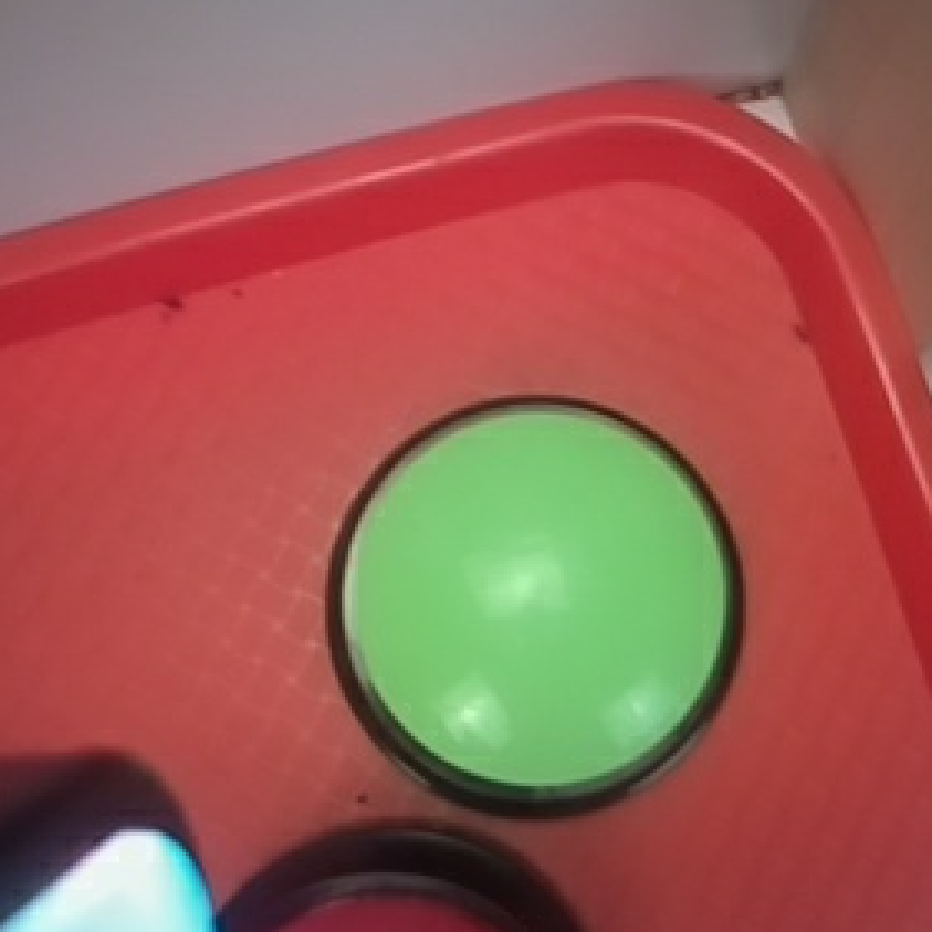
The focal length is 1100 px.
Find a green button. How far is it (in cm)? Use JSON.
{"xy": [535, 595], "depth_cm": 20.7}
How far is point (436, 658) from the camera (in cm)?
20.4
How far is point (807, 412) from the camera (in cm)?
25.8
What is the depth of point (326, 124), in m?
0.240
